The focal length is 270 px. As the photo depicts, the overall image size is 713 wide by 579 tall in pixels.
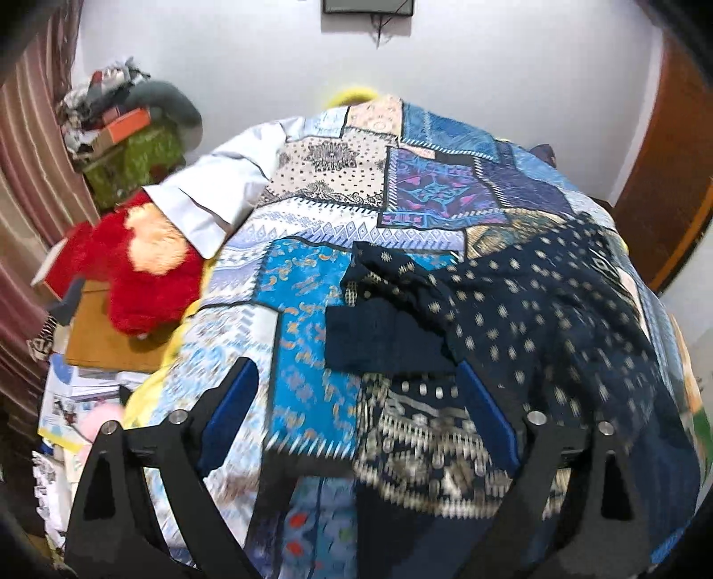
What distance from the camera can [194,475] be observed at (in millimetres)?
46

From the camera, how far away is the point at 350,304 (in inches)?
12.62

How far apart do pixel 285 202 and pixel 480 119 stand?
139.9cm

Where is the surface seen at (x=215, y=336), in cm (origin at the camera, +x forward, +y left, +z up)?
(25.5, 14.5, -5.1)

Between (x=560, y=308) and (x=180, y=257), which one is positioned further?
(x=180, y=257)

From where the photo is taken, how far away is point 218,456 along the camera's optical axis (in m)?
0.07

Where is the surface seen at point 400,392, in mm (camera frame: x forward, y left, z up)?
(264, -46, -108)

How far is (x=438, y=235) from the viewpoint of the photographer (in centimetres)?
36.4

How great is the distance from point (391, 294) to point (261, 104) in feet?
4.60

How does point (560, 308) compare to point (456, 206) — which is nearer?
point (560, 308)

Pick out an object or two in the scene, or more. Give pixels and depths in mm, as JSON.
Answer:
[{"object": "red plush toy", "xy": [147, 272], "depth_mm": 320}, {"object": "white shirt", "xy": [214, 196], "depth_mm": 432}, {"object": "blue patchwork spread", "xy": [339, 178], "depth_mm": 468}, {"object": "large dark navy garment", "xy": [526, 303], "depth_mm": 259}]

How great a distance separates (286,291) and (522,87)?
1675 mm

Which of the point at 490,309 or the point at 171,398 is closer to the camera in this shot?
the point at 171,398

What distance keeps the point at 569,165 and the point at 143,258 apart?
225.3 centimetres

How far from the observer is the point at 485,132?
0.61 m

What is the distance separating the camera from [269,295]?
29.8 cm

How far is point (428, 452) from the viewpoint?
222mm

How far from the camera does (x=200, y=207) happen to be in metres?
0.41
